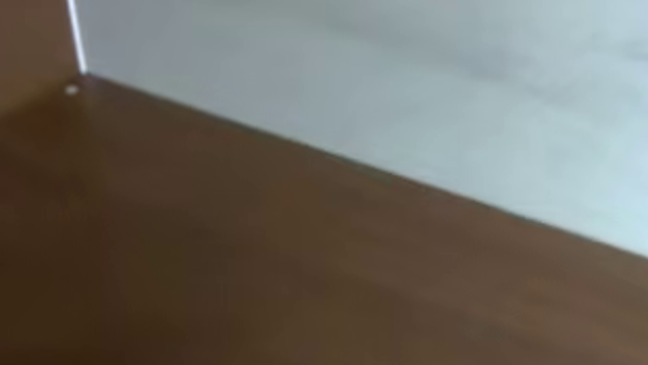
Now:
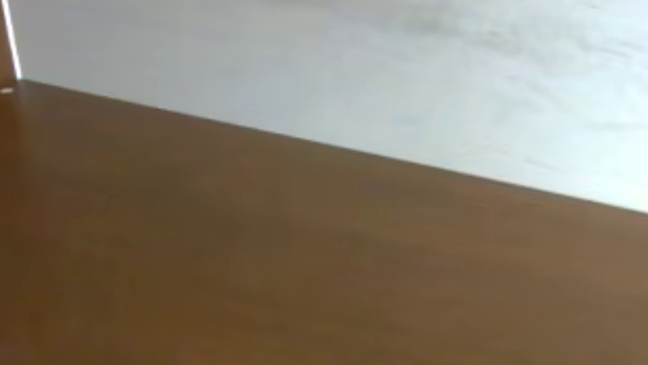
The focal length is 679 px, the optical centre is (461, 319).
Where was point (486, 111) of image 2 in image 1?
[538, 157]
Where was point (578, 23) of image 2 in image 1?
[638, 87]
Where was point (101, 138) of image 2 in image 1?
[165, 155]
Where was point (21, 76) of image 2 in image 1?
[86, 69]
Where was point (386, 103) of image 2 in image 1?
[440, 137]
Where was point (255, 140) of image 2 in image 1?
[310, 161]
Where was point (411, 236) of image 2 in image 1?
[449, 294]
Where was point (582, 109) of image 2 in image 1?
[634, 167]
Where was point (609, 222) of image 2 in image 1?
[647, 281]
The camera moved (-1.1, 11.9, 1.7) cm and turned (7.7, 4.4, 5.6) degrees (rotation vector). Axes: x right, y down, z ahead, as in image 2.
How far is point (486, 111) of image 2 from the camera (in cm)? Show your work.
Same point in image 1: (538, 157)
Lens distortion: small
With the camera's turn undone = (538, 157) rotated by (-7.7, -4.4, -5.6) degrees = (473, 247)
Parallax in y = 247 - 111 = 136 px
Pixels from centre = 247 - 319 = -72 px
Depth = (focal length · move down - pixels from centre · move ahead) / parallax = (679 · 11.9 - (-72) · 1.7) / 136 = (8080.1 - (-122.4)) / 136 = 8202.5 / 136 = 60.3 cm
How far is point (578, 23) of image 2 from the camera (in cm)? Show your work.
Same point in image 1: (638, 87)
Lens distortion: small
With the camera's turn undone = (638, 87) rotated by (-7.7, -4.4, -5.6) degrees = (560, 175)
Parallax in y = 175 - 23 = 152 px
Pixels from centre = 175 - 319 = -144 px
Depth = (focal length · move down - pixels from centre · move ahead) / parallax = (679 · 11.9 - (-144) · 1.7) / 152 = (8080.1 - (-244.8)) / 152 = 8324.9 / 152 = 54.8 cm
